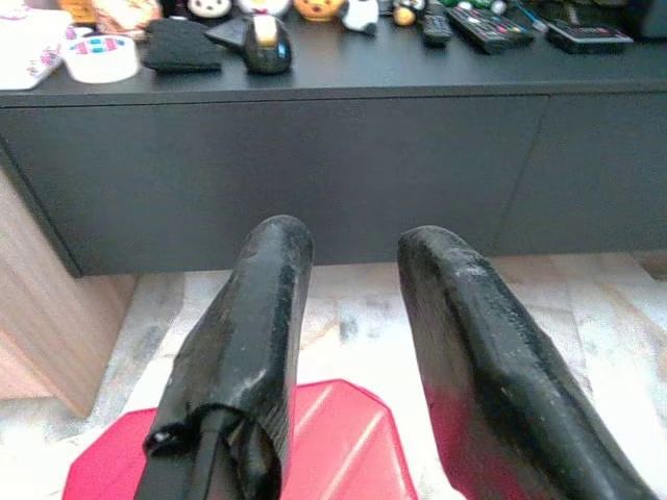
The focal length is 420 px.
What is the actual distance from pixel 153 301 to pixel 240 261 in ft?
3.371

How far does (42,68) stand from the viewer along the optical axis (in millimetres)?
550

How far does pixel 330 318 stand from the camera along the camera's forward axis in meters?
0.975

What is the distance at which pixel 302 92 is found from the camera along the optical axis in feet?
1.802

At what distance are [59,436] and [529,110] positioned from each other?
968mm

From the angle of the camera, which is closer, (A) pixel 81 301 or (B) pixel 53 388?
(B) pixel 53 388

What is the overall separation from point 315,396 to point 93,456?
0.176 meters

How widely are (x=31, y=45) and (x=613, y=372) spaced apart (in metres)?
1.165

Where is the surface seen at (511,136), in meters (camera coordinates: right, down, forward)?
(0.268, -0.161, 0.613)

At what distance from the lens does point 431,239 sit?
0.086 m

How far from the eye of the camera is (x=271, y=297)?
6.4 cm

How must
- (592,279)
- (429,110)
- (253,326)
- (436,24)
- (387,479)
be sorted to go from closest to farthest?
(253,326) → (387,479) → (429,110) → (436,24) → (592,279)

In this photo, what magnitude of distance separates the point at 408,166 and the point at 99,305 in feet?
2.229

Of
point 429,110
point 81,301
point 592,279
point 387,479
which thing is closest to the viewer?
point 387,479

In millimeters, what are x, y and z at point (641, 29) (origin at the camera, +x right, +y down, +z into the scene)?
(516, -358, 684)

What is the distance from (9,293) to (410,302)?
71.4 cm

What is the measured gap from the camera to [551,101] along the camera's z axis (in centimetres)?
58.3

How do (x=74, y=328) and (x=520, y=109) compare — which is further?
(x=74, y=328)

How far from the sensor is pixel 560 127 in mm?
609

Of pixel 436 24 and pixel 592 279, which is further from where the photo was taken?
pixel 592 279

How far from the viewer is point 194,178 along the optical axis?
2.059 feet

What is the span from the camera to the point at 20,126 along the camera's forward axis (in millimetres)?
557

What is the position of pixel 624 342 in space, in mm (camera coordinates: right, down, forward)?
(664, 217, 928)
